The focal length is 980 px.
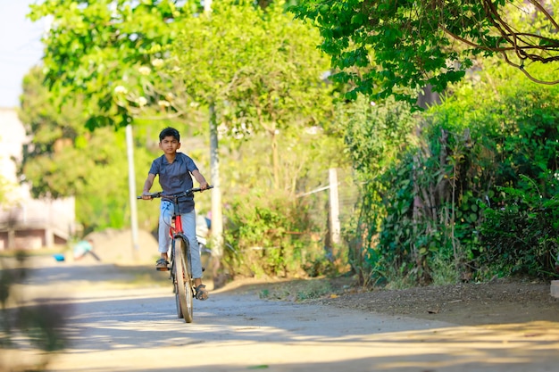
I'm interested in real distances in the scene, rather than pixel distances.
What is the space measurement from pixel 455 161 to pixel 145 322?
186 inches

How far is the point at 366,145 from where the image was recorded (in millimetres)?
15555

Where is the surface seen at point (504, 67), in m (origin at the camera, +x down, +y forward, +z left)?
(-1.84, 15.12, -3.49)

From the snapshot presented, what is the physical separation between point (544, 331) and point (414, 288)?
452 cm

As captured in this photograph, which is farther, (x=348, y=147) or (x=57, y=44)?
(x=57, y=44)

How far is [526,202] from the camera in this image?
1104 cm

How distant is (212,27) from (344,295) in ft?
24.9

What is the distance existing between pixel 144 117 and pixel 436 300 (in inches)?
526

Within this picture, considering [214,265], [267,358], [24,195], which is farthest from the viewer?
[24,195]

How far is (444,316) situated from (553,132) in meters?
4.17

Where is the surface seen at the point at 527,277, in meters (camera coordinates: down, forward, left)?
(1.10, 11.66, -2.95)

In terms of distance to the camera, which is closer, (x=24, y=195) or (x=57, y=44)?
(x=57, y=44)

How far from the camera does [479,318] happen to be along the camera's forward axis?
8562 millimetres

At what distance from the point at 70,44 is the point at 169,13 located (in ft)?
7.88

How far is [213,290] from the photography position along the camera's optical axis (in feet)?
60.1

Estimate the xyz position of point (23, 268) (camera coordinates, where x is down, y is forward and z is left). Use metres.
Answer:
(0.39, 4.63, 1.21)

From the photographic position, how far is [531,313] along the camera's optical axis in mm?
8578

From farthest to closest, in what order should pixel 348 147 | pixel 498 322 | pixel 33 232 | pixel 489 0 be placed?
pixel 348 147 > pixel 489 0 > pixel 498 322 > pixel 33 232

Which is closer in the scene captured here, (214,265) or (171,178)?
(171,178)

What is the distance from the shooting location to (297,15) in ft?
33.1

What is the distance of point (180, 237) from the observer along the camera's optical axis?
10.5 metres

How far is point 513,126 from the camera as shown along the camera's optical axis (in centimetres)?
1258

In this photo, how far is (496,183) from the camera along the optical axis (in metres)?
12.7
